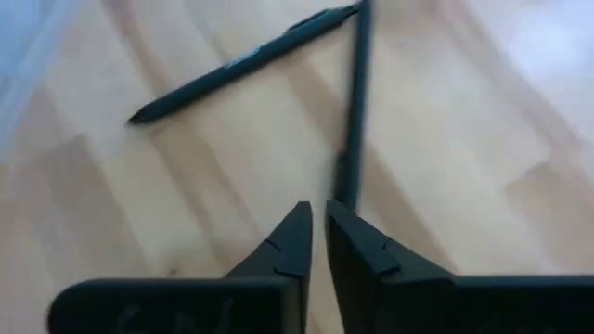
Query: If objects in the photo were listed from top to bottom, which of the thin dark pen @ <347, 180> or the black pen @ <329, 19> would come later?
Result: The thin dark pen
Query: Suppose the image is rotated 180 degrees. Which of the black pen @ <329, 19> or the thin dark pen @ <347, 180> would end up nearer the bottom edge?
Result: The black pen
